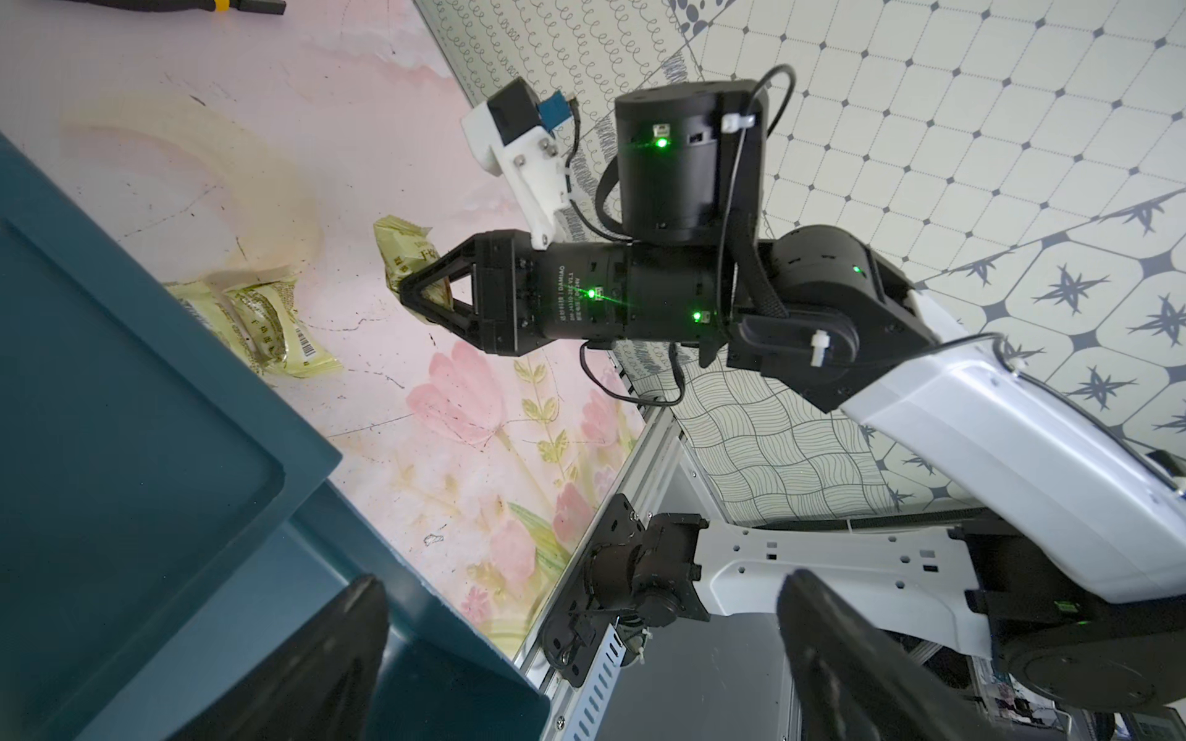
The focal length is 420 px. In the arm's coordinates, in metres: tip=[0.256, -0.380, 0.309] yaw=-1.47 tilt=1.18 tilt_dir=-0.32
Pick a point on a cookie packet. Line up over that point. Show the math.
Cookie packet: pixel (294, 356)
Going straight down, the gripper lands at: (420, 605)
Error right in the image ≈ -0.043 m
Error up in the image ≈ 0.151 m
Image right, in the arm's axes = (cos(yaw), sin(yaw)) = (cos(-1.47), sin(-1.47)) = (0.101, -0.995)
Image up, in the arm's axes = (-sin(yaw), cos(yaw)) = (0.995, 0.101)
Move = error right × image right + error up × image up = -0.043 × (0.101, -0.995) + 0.151 × (0.995, 0.101) = (0.146, 0.058) m
New position = tip + move = (0.256, -0.380) + (0.146, 0.058) = (0.402, -0.322) m
Length of the move = √(0.146² + 0.058²) = 0.157 m
Already lined up (within 0.02 m)? 0.157 ≥ 0.02, so no
